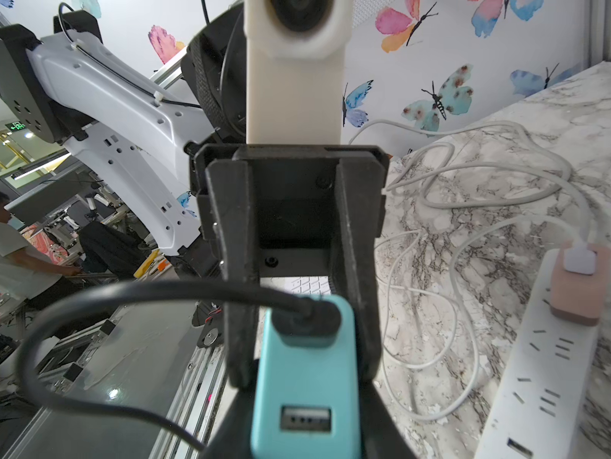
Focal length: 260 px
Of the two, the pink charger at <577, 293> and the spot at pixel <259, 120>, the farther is the pink charger at <577, 293>.
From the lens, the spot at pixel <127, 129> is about 233 mm away.
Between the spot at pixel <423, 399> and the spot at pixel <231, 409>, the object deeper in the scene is the spot at pixel <423, 399>.
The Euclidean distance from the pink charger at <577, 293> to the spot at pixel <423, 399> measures 144 mm.
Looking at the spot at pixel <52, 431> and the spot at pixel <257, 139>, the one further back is the spot at pixel <52, 431>.
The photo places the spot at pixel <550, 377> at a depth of 190 mm.
